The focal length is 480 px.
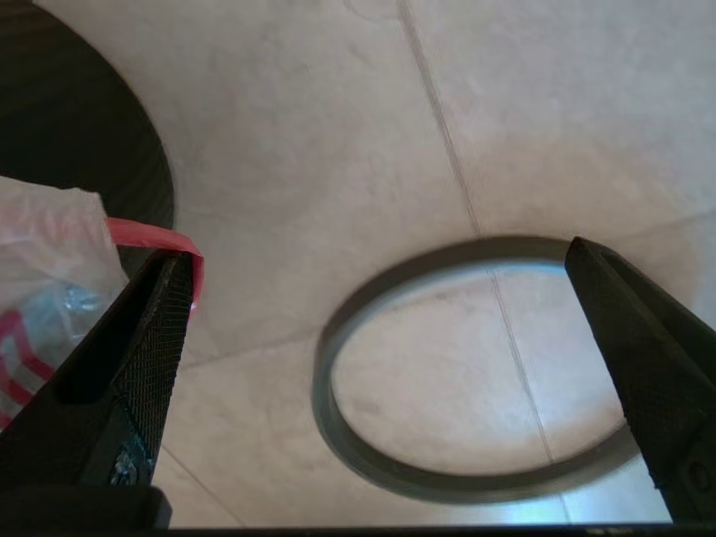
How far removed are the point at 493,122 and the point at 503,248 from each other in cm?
7.1

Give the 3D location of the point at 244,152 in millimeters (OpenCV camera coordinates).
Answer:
(-58, -59, 241)

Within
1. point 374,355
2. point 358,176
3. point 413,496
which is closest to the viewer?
point 358,176

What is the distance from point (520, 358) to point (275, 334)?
0.16 meters

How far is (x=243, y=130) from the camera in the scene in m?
0.23

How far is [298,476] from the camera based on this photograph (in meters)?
0.40

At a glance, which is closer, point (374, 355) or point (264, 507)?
point (374, 355)

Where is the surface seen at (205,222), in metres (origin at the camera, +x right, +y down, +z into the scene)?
(-0.086, -0.026, 0.266)

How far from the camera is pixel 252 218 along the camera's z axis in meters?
0.27

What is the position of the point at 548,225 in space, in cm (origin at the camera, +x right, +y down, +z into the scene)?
(10.3, -2.3, 26.1)

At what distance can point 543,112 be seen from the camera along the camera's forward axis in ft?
0.74

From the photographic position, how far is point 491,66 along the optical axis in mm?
214

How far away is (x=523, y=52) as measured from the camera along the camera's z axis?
0.21 m

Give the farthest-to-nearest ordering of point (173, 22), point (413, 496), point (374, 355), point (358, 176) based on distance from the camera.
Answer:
1. point (413, 496)
2. point (374, 355)
3. point (358, 176)
4. point (173, 22)

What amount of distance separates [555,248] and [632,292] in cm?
18.1

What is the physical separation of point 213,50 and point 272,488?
35.2cm

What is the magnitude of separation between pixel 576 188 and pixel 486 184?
0.151 feet

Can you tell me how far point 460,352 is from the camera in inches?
12.51

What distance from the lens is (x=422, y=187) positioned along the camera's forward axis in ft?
0.82

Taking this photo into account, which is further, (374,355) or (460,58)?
(374,355)

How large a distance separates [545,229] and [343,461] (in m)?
0.23

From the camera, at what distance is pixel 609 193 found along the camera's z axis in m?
0.25

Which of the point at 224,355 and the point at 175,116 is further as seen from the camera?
the point at 224,355
